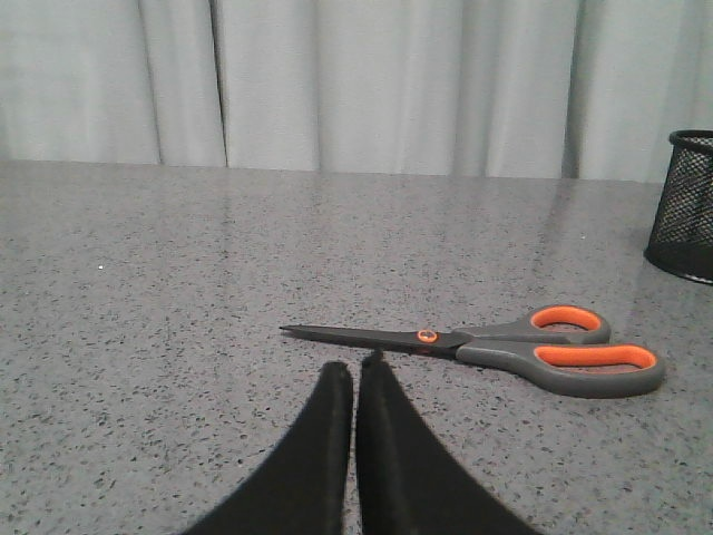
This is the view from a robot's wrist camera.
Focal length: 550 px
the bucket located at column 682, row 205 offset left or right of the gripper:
Right by 10 inches.
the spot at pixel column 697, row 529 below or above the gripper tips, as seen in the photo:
Below.
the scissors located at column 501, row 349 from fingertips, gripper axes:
Right by 3 inches, down by 3 inches, forward by 6 inches.
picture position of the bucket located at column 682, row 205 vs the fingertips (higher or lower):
Higher.
